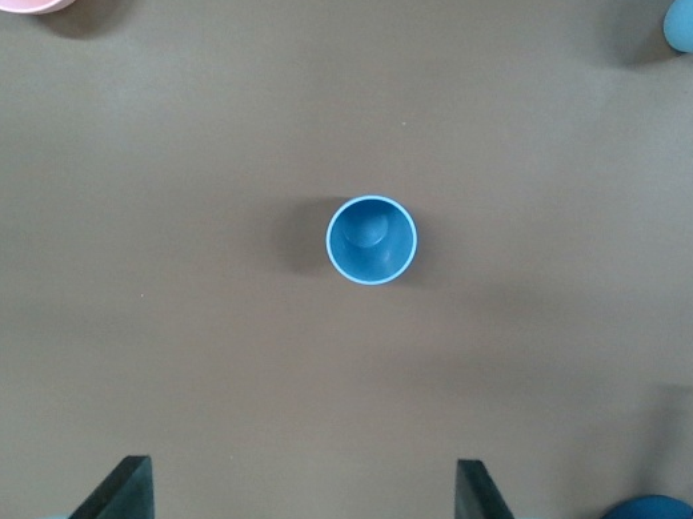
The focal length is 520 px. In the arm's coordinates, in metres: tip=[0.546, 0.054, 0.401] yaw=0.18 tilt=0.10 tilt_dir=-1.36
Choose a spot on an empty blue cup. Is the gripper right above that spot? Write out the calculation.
Empty blue cup: pixel (369, 241)
Where the gripper would land: (328, 257)
Error right in the image ≈ 0.045 m
Error up in the image ≈ 0.017 m
Image right, in the arm's axes = (cos(yaw), sin(yaw)) = (cos(0.18), sin(0.18)) = (0.984, 0.179)
Image up, in the arm's axes = (-sin(yaw), cos(yaw)) = (-0.179, 0.984)
Move = error right × image right + error up × image up = 0.045 × (0.984, 0.179) + 0.017 × (-0.179, 0.984) = (0.041, 0.025) m
Target = tip + move = (0.546, 0.054) + (0.041, 0.025) = (0.587, 0.079) m
Distance to move = √(0.041² + 0.025²) = 0.048 m
Lined up (within 0.02 m)? 0.048 ≥ 0.02, so no
